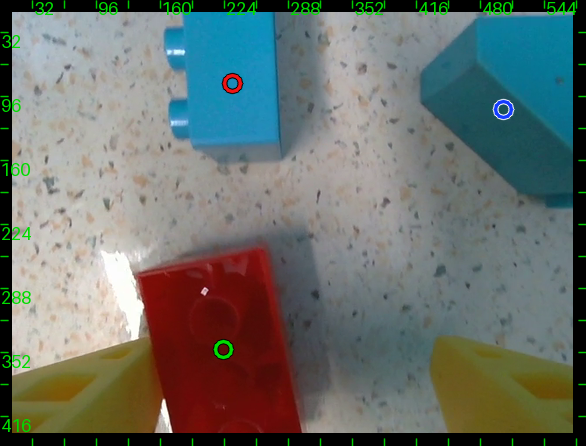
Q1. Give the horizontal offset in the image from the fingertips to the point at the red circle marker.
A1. 1.4 cm to the left

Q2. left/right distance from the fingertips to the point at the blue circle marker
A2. 4.8 cm to the right

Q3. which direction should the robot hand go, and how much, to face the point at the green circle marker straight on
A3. 1.8 cm to the left / 0.9 cm up

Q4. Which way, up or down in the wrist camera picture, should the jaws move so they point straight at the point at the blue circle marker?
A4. up

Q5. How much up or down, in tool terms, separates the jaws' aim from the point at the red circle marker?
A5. 6.7 cm up

